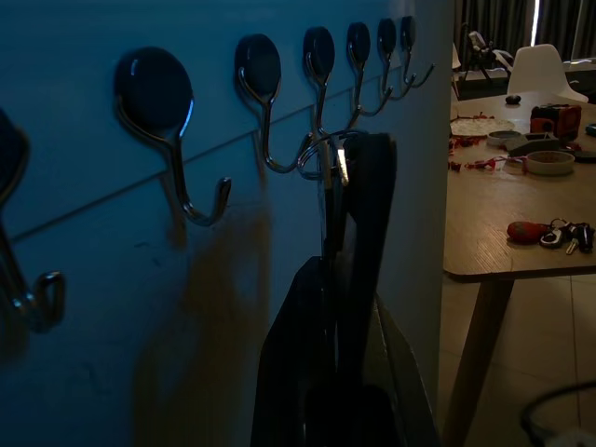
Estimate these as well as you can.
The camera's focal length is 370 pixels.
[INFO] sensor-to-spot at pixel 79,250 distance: 8.2 centimetres
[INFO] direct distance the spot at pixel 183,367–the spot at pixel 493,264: 49.7 centimetres
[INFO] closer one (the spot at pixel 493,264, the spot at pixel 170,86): The spot at pixel 170,86
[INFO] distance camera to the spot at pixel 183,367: 11.8 centimetres
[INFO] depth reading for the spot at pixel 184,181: 10.5 centimetres
